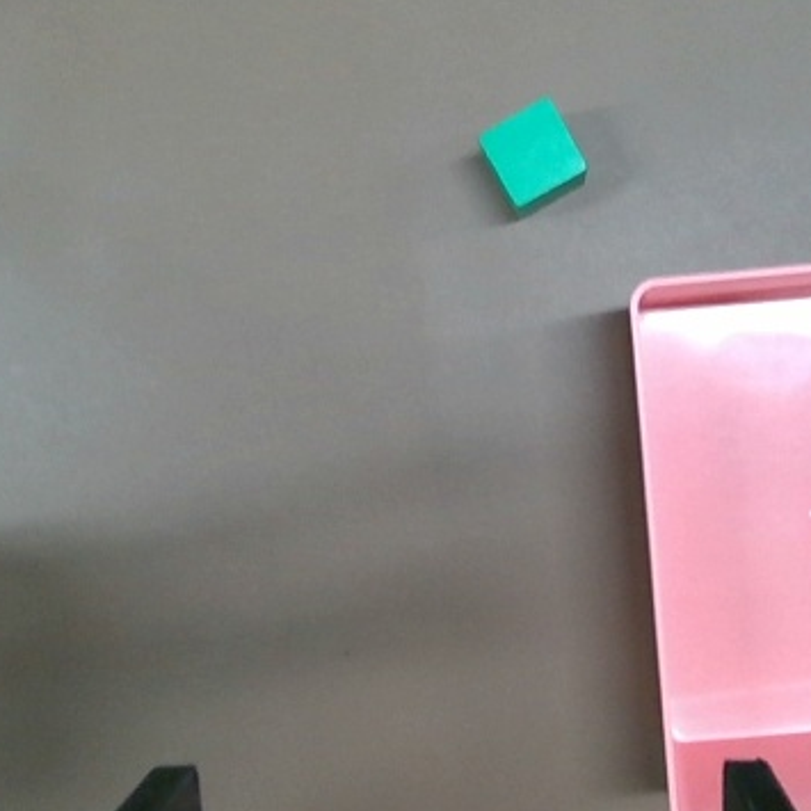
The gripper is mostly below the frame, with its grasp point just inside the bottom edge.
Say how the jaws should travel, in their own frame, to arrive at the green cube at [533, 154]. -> Right 21 mm, then up 196 mm, then forward 395 mm.
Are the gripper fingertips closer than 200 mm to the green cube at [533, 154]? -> No.
